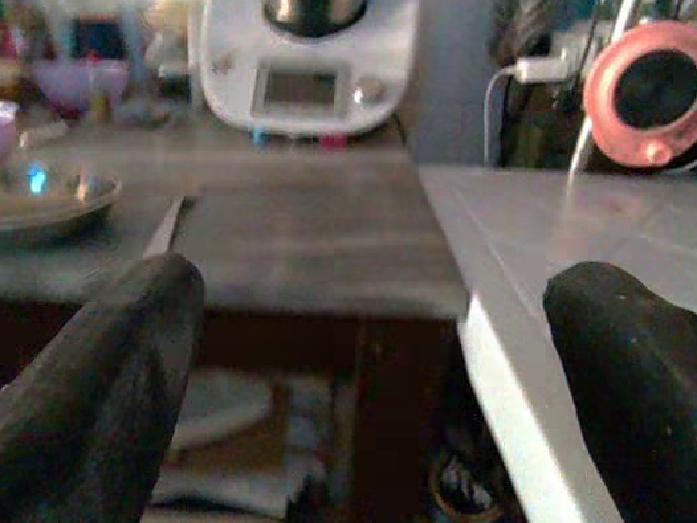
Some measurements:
Input: What's the distance from my viewpoint to the spot at (426, 261) (meters)? Tell me briefly.
Output: Somewhere near 0.375 m.
Input: The spot at (247, 76) — depth (meters)? Tell me briefly.
Output: 0.693 m from the camera.
Input: I'm trying to tell which is farther from the camera, the spot at (309, 78) or the spot at (680, 95). Tell me briefly.
Output: Looks like the spot at (309, 78).
Input: Depth reading at the spot at (23, 204) (meters)? Tell me briefly.
Output: The depth is 0.419 m.
Input: What depth does the camera see the spot at (524, 440) at (meters)? Tell me briefly.
Output: 0.228 m.
Input: Give me the depth of the spot at (168, 122). Report lengths in meters. Tell me briefly.
Output: Approximately 0.757 m.
